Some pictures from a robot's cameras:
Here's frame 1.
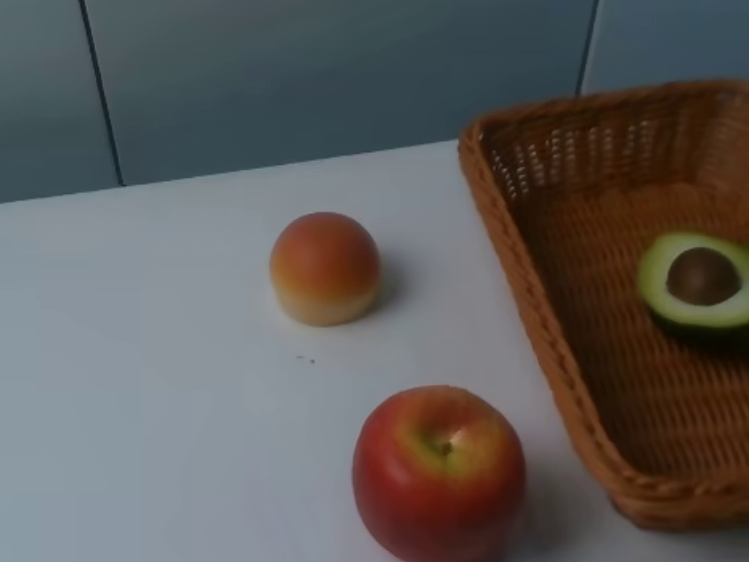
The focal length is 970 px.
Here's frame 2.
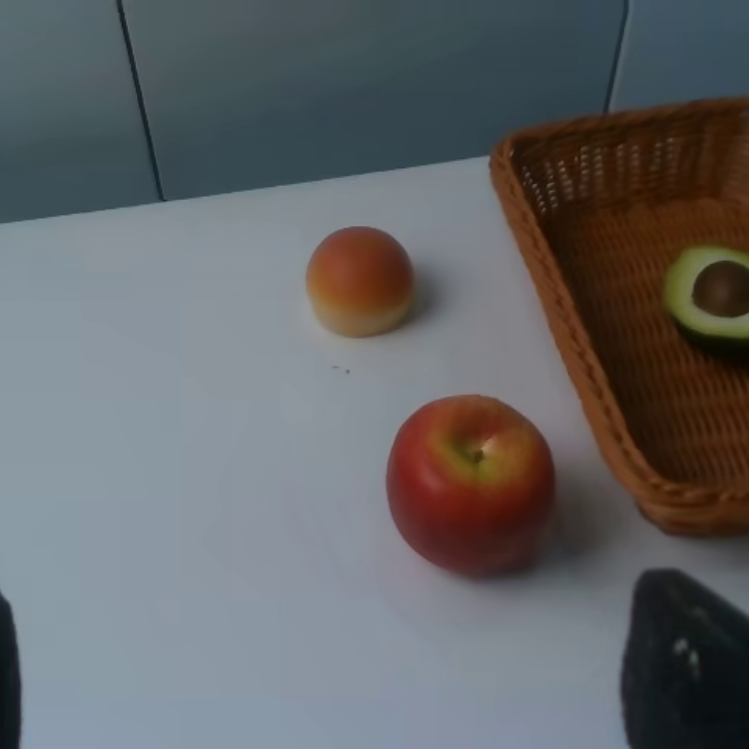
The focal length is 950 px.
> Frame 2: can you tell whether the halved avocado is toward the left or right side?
right
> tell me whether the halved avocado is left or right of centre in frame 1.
right
